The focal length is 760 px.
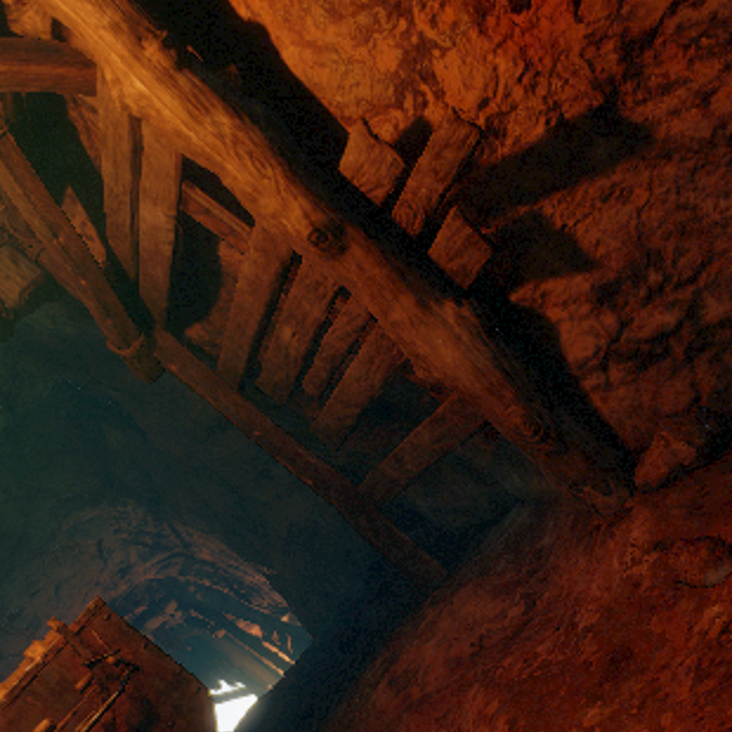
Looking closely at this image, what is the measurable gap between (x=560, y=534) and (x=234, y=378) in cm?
270

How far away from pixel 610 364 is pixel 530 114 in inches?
41.4

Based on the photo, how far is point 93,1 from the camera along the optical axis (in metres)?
3.44

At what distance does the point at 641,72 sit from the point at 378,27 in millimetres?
1021

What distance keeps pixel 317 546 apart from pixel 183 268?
388 centimetres

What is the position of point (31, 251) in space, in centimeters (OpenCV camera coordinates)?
(-231, -72, 579)

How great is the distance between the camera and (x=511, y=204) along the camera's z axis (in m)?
3.31

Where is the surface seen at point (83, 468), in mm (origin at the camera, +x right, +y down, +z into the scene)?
(-3839, 1497, 10660)

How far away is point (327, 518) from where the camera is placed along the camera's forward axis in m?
8.07

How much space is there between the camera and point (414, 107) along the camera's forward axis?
330cm

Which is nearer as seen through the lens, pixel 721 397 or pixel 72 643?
pixel 721 397

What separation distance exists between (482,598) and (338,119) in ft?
8.90

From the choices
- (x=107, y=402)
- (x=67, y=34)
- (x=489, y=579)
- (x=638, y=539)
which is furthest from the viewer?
(x=107, y=402)

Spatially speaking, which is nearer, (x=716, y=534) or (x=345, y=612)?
(x=716, y=534)

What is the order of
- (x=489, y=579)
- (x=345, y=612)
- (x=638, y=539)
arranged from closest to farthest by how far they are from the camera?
(x=638, y=539), (x=489, y=579), (x=345, y=612)

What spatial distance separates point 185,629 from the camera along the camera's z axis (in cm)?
1511

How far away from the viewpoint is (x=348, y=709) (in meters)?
4.88

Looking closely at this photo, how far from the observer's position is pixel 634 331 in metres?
3.27

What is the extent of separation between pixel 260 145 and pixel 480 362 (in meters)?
1.26

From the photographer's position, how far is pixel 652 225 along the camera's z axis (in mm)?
3164

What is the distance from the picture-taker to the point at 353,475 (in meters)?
7.42

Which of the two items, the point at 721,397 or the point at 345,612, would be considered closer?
the point at 721,397

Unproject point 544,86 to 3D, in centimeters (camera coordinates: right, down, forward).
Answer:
(69, -101, 308)
